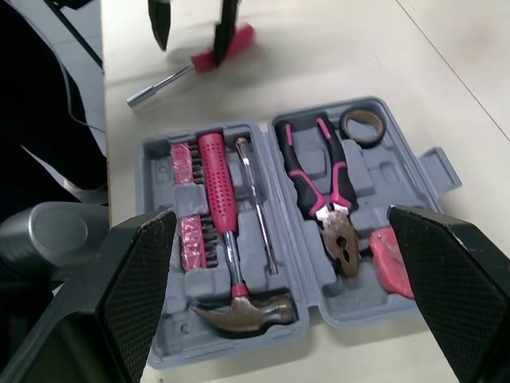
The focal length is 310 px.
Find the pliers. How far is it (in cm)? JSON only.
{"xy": [339, 233], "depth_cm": 24.7}
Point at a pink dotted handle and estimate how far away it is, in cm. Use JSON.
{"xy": [211, 147], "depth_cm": 29.0}
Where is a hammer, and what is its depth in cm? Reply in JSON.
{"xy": [247, 317], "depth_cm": 22.4}
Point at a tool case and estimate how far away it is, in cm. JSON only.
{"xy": [386, 175], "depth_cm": 27.6}
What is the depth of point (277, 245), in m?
0.244
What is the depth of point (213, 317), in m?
0.224
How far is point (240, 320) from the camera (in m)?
0.223
